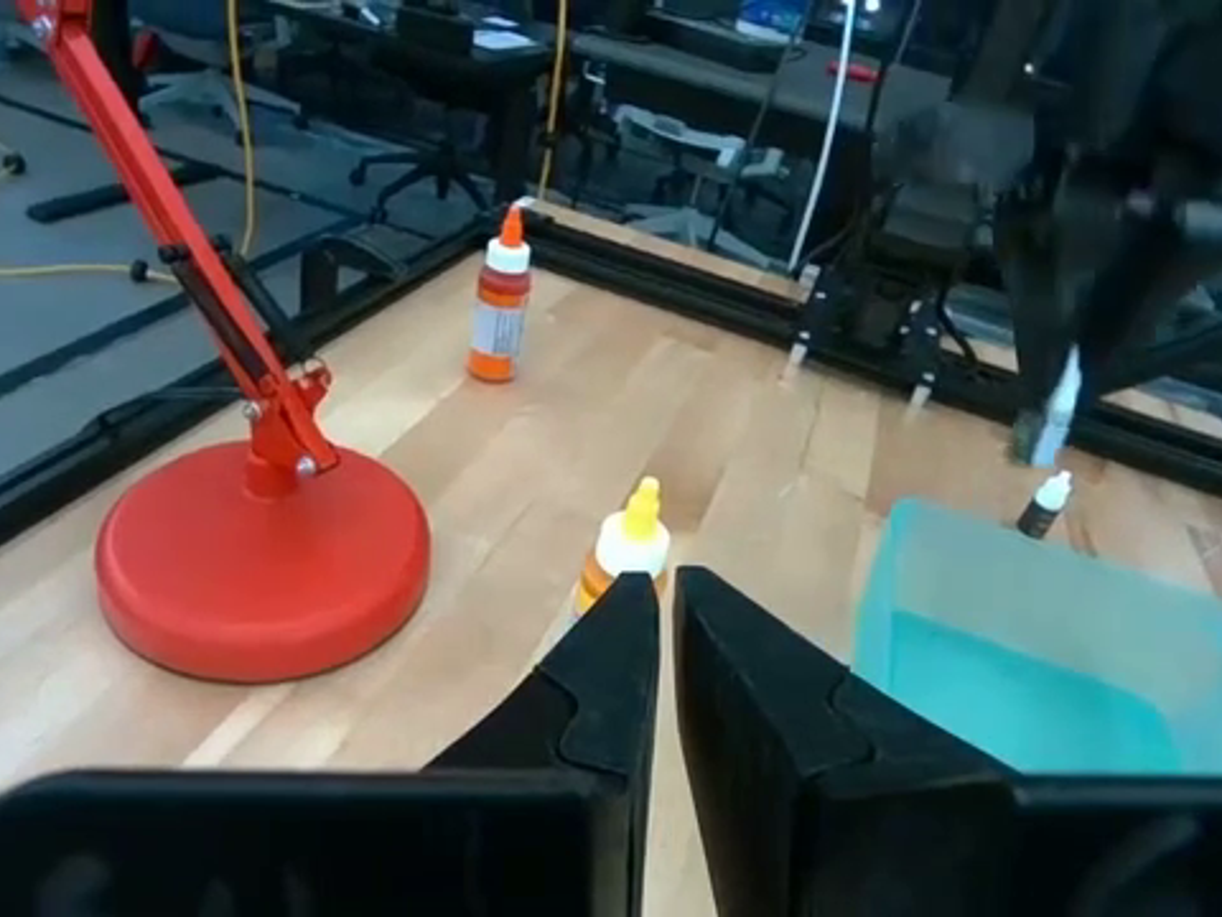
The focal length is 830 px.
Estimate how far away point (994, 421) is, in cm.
68.5
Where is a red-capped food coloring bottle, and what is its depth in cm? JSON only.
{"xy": [502, 278], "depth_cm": 54.5}
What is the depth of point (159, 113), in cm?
356.6
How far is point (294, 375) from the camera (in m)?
0.373
